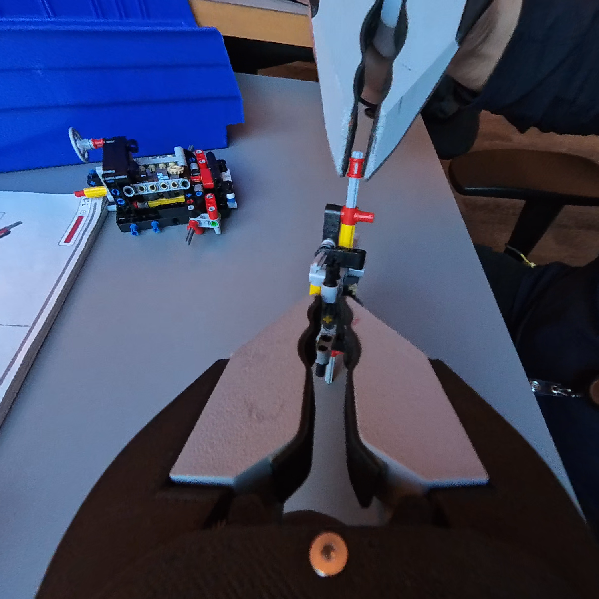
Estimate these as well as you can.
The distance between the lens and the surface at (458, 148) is 95 centimetres.
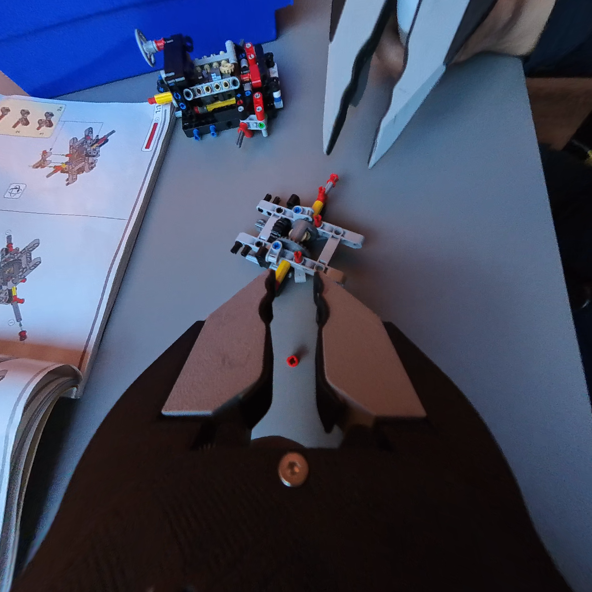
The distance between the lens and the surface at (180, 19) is 23 centimetres.
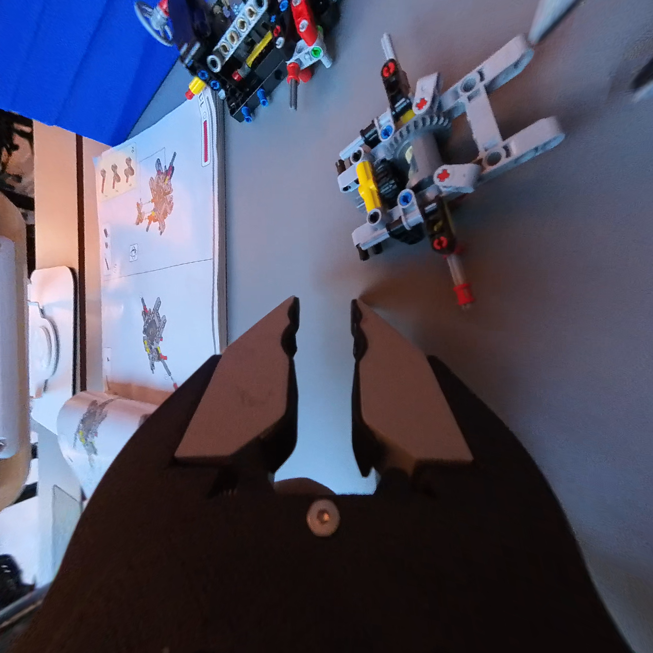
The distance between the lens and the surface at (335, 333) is 16 centimetres.
